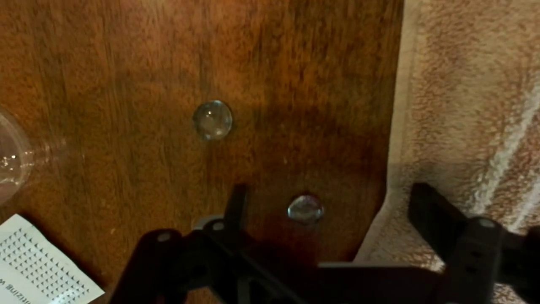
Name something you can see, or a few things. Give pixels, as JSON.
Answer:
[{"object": "clear glass pebble", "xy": [305, 209]}]

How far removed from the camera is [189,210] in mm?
167

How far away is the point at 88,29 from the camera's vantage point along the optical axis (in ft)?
0.45

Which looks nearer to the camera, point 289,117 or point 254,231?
point 289,117

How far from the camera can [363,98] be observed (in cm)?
14.9

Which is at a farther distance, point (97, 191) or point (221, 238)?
point (97, 191)

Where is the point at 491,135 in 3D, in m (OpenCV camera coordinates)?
(0.105, -0.009, 0.148)

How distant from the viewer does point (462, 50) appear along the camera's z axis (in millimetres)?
138

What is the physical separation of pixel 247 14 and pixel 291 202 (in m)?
0.10

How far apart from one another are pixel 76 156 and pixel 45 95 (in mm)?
32

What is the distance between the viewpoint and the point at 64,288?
0.18 metres

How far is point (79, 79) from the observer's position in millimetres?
145

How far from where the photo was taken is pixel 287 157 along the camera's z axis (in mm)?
158

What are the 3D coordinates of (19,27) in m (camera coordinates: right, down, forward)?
(-0.112, -0.056, 0.137)

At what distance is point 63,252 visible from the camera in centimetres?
17.5

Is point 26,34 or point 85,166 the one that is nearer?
point 26,34

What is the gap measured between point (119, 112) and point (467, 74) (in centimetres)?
16.4

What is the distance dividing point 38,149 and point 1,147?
0.02m
